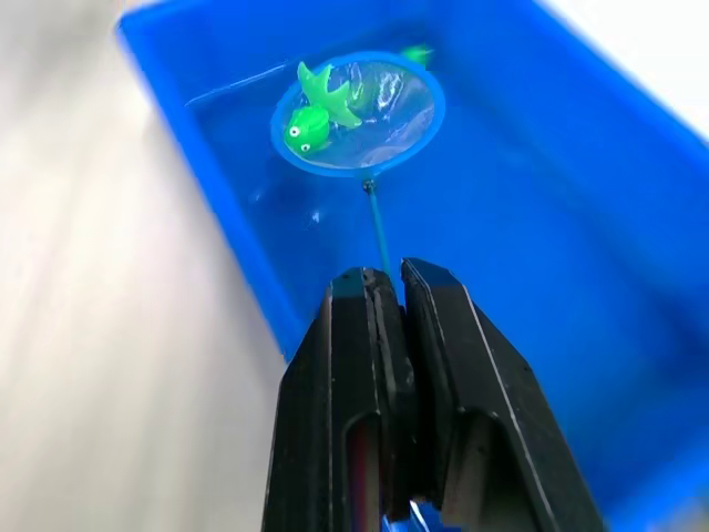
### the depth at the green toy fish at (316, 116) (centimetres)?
19.6 centimetres.

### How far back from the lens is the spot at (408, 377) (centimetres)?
6.2 centimetres.

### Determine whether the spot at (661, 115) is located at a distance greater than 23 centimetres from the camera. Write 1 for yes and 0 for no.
0

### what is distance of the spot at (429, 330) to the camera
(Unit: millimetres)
65 millimetres.

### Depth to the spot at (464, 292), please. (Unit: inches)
2.9 inches.

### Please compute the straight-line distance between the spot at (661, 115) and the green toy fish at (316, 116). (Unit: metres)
0.144 metres.

